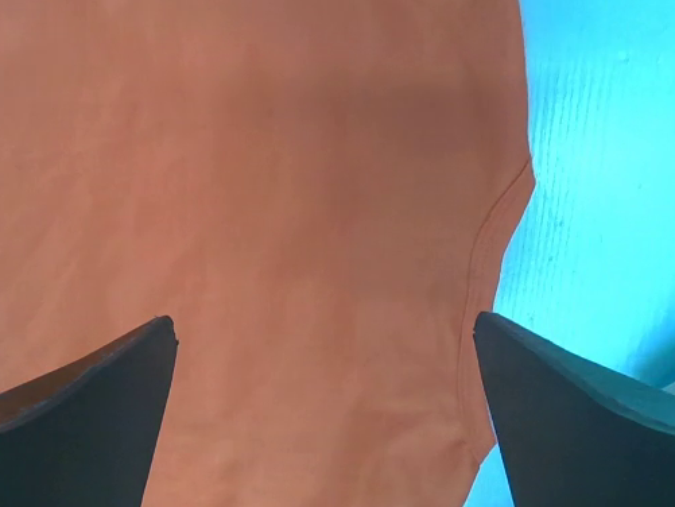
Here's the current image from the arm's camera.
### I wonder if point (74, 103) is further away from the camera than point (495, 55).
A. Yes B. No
A. Yes

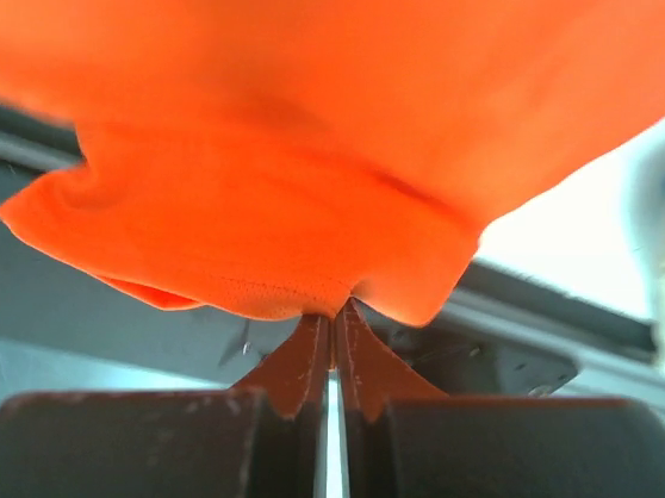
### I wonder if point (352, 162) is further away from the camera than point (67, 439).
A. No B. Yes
B. Yes

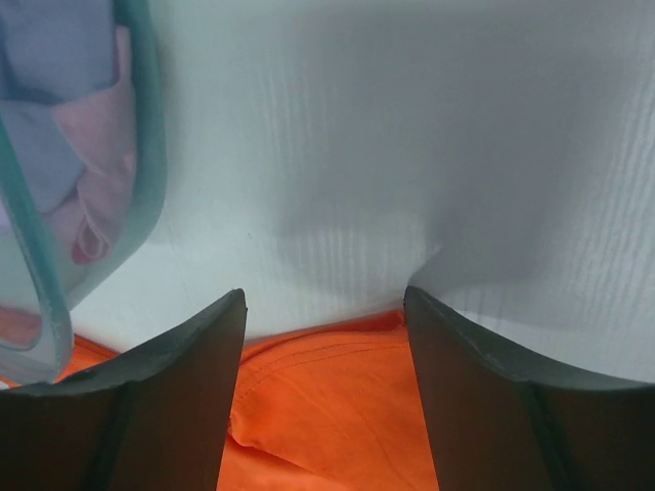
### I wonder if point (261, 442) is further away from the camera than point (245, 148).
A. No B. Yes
B. Yes

